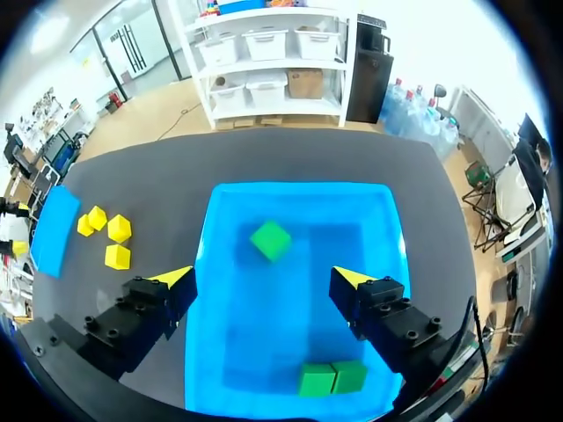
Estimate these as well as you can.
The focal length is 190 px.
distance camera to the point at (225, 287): 17.5 centimeters
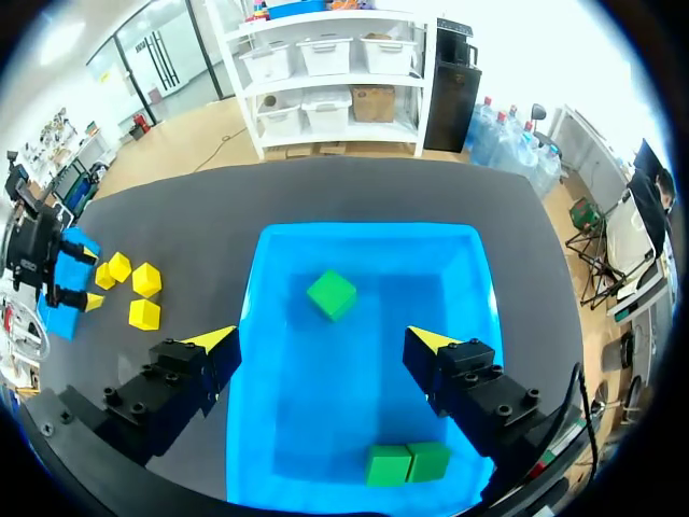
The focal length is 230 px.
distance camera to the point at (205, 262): 24.7 centimeters
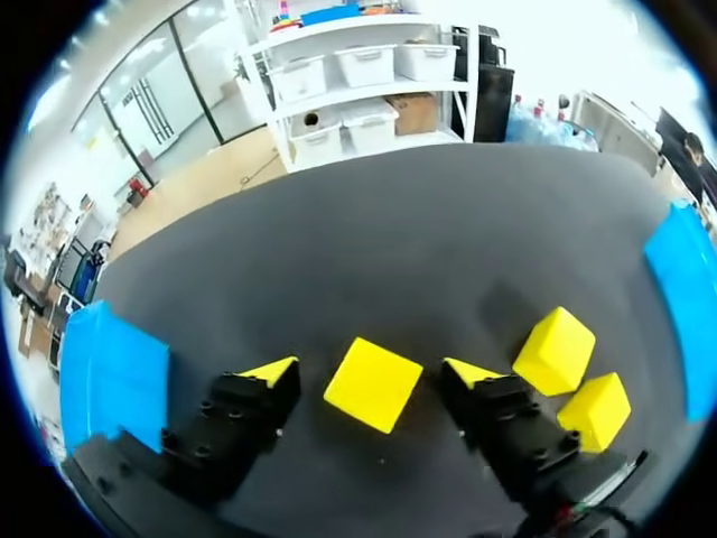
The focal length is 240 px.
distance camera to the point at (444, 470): 8.0 centimeters
